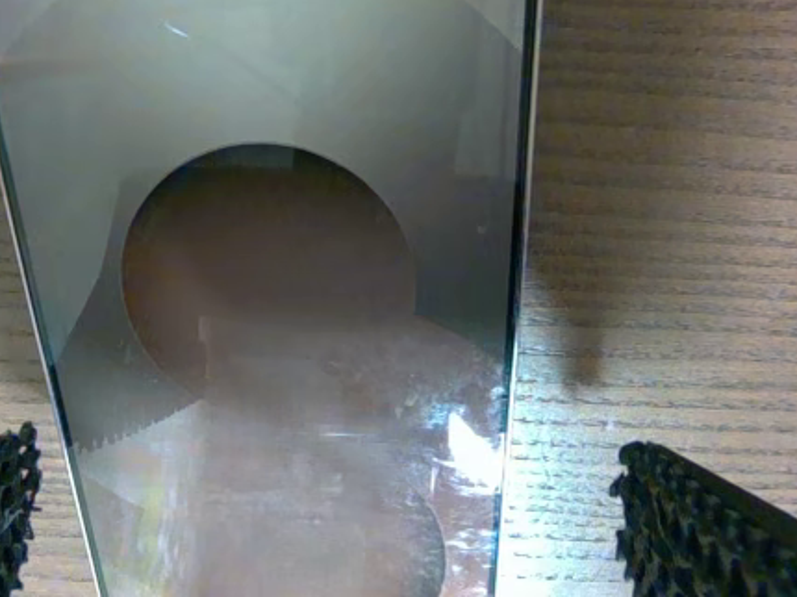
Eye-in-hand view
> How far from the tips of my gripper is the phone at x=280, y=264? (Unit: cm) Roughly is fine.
3 cm
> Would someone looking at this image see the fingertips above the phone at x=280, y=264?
no
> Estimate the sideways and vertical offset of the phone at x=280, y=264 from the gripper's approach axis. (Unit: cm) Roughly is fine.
left by 1 cm, up by 3 cm
